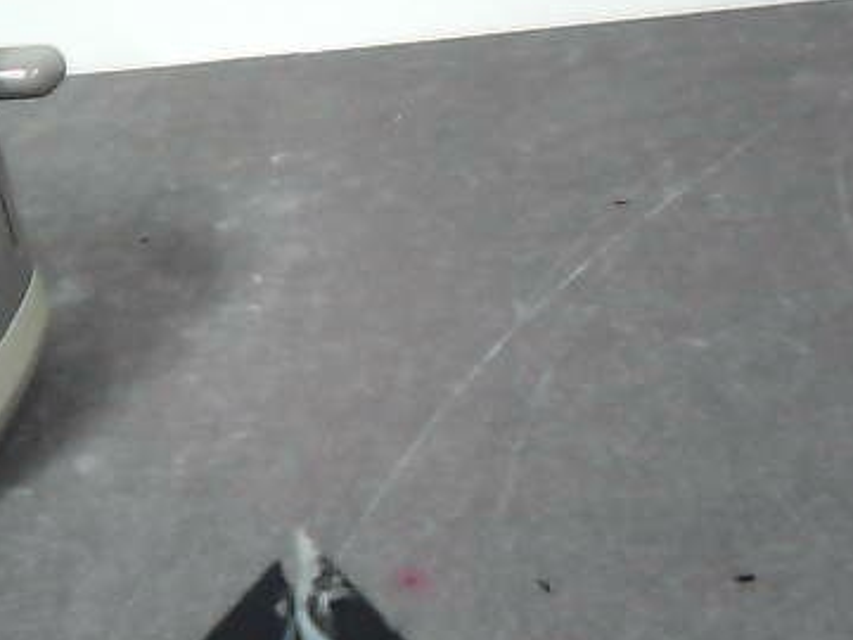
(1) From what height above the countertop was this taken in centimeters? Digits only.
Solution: 21.4
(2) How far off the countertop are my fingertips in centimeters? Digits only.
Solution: 12.0
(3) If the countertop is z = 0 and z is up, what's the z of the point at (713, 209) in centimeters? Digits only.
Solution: 0.0
